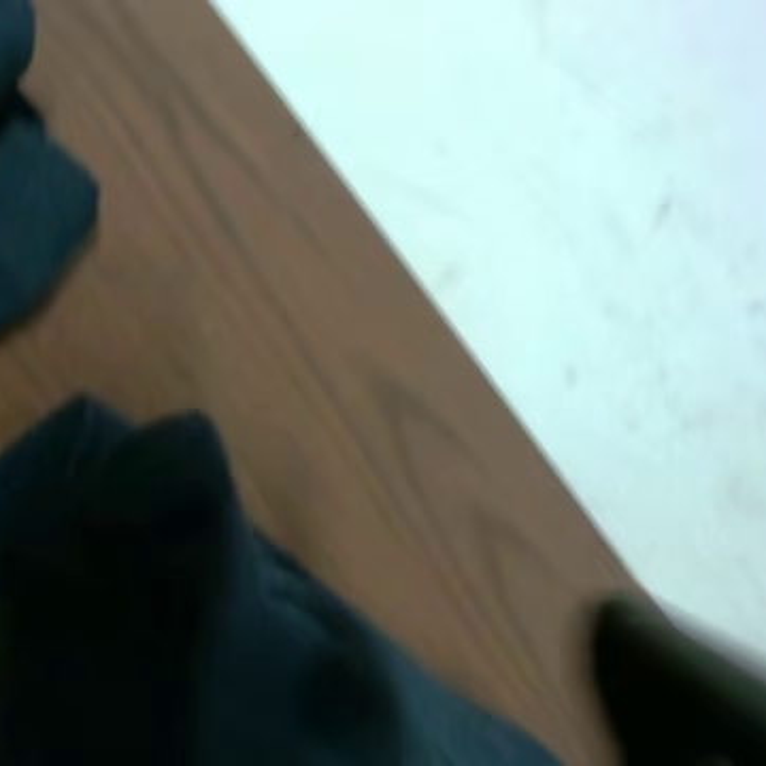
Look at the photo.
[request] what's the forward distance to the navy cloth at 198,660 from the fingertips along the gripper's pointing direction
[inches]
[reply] 3.2 inches
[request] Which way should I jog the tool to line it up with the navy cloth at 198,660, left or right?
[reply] Left
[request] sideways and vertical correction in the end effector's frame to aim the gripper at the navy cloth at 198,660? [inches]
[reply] 1.1 inches to the left and 3.8 inches down
